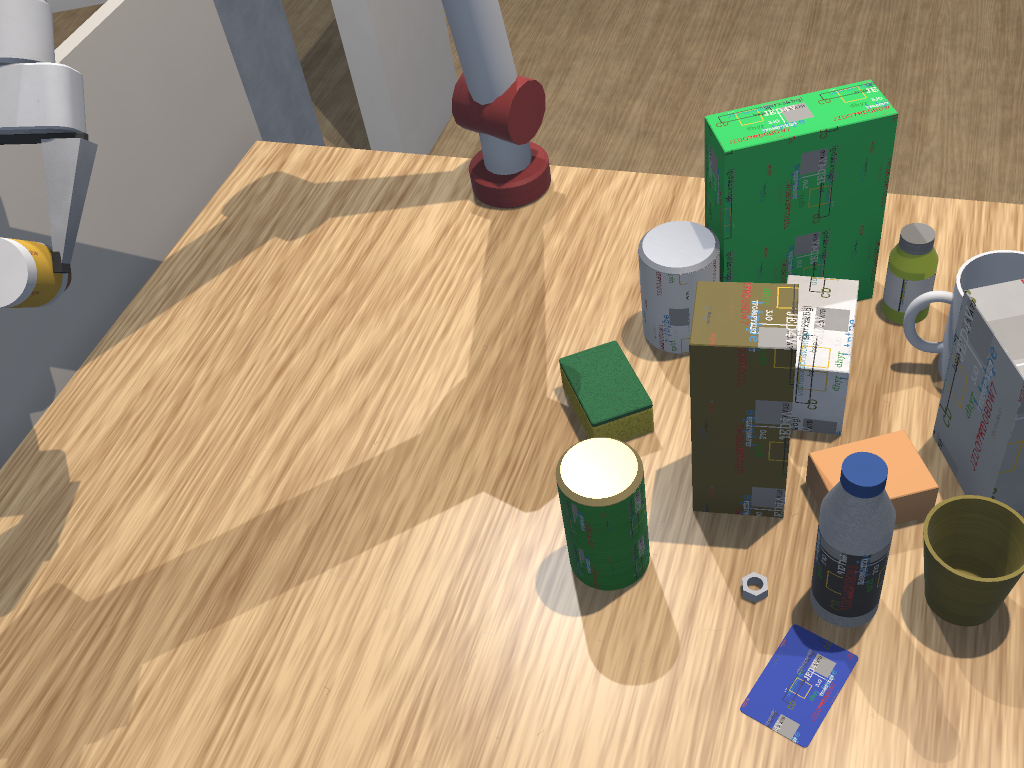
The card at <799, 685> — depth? Around 32.0 in.
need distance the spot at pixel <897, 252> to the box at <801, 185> I get 4.8 in.
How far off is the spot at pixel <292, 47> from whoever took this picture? I'd say 87.8 in.
